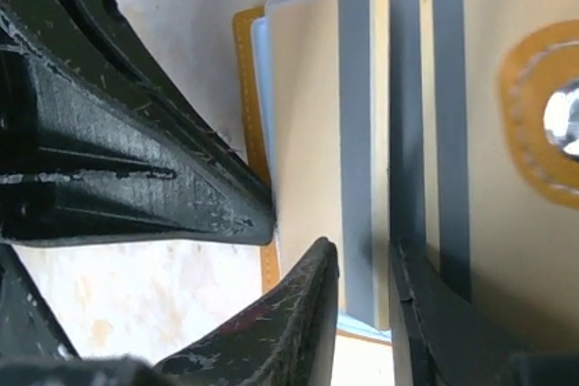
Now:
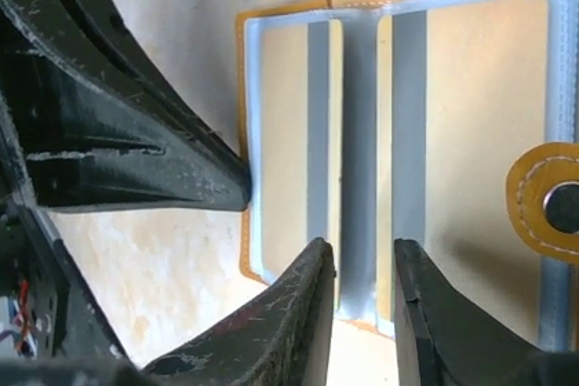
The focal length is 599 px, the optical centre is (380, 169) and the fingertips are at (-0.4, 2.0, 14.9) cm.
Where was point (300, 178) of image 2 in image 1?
[334, 200]
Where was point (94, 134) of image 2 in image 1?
[80, 149]
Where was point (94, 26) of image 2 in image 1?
[86, 14]
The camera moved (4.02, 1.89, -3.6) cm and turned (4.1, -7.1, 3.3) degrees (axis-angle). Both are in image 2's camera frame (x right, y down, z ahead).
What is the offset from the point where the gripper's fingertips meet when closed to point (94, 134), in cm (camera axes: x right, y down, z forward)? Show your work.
Match in image 1: (80, 149)
Lens distortion: small
Corrected for the turn = (80, 149) rotated by (-4.1, 7.1, -3.3) degrees = (168, 206)
Shift in x = 168 - 94 = 74 px
Pixels from centre = 168 - 380 = -212 px
Depth = (focal length * move right - pixels from centre * move ahead) / shift = (599 * 4.02 - (-212) * (-3.6)) / 74 = (2407.98 - 763.2) / 74 = 1644.78 / 74 = 22.2 cm
Right of the camera ≈ -10.8 cm
Down from the camera ≈ -1.3 cm
Offset = (right, down, depth) - fingertips = (-10.8, -1.3, 22.2) - (-0.4, 2.0, 14.9) = (-10.4, -3.3, 7.3) cm
Would the fingertips close on that exact spot? no
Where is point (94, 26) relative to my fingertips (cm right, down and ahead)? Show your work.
Match in image 1: (86, 14)
Lens distortion: small
Corrected for the turn = (86, 14) rotated by (-4.1, 7.1, -3.3) degrees = (170, 80)
Shift in x = 170 - 94 = 76 px
Pixels from centre = 170 - 380 = -210 px
Depth = (focal length * move right - pixels from centre * move ahead) / shift = (599 * 4.02 - (-210) * (-3.6)) / 76 = (2407.98 - 756) / 76 = 1651.98 / 76 = 21.7 cm
Right of the camera = (x - centre x) * depth / focal length = (94 - 380) * 21.7 / 599 = -10.4 cm
Down from the camera = (y - centre y) * depth / focal length = (26 - 169) * 21.7 / 599 = -5.2 cm
Offset = (right, down, depth) - fingertips = (-10.4, -5.2, 21.7) - (-0.4, 2.0, 14.9) = (-10.0, -7.2, 6.8) cm
Would the fingertips close on that exact spot? no
